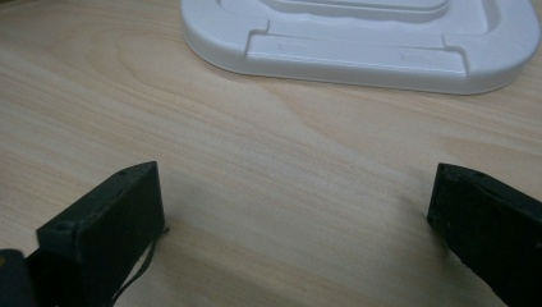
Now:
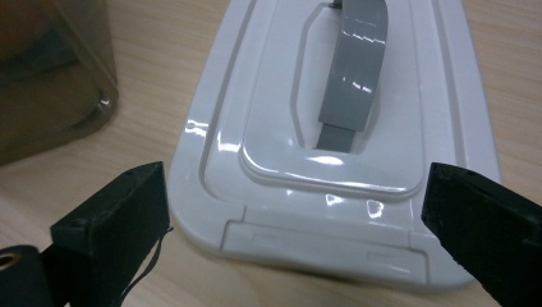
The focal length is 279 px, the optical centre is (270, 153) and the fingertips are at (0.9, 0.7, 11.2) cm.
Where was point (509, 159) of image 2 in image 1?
out of view
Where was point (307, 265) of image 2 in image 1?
[340, 68]
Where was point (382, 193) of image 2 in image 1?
[411, 10]
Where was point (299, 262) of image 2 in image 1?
[331, 67]
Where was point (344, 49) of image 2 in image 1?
out of view
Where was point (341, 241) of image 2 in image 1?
[374, 44]
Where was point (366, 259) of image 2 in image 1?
[401, 60]
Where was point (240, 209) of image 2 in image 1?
[264, 21]
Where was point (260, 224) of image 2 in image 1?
[286, 35]
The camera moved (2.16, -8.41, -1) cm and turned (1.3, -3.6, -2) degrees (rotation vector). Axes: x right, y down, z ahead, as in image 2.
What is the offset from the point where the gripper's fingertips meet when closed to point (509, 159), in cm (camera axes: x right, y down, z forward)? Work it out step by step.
Same point in image 1: out of view, so can't triangulate
Estimated depth: about 15.5 cm
Right of the camera = (x - centre x) * depth / focal length = (509 - 270) * 15.5 / 279 = 13.3 cm
Down from the camera = (y - centre y) * depth / focal length = (159 - 153) * 15.5 / 279 = 0.3 cm
From the fingertips = (right, down, depth) - fingertips = (13.3, 0.3, 15.5) - (0.9, 0.7, 11.2) = (12.4, -0.4, 4.3) cm
Between the fingers? no
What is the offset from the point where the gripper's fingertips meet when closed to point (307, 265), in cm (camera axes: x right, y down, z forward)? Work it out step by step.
Same point in image 1: (340, 68)
Lens distortion: small
With the camera's turn undone = (340, 68) rotated by (-1.3, 3.6, 2) degrees = (361, 76)
Shift in y = 76 - 265 = -189 px
Pixels from centre = 76 - 153 = -77 px
Depth = (focal length * move down - pixels from centre * move ahead) / shift = (279 * (-8.41) - (-77) * (-1)) / (-189) = (-2346.39 - 77) / (-189) = -2423.39 / (-189) = 12.8 cm
Right of the camera = (x - centre x) * depth / focal length = (307 - 270) * 12.8 / 279 = 1.7 cm
Down from the camera = (y - centre y) * depth / focal length = (265 - 153) * 12.8 / 279 = 5.1 cm
From the fingertips = (right, down, depth) - fingertips = (1.7, 5.1, 12.8) - (0.9, 0.7, 11.2) = (0.8, 4.4, 1.6) cm
Between the fingers? no
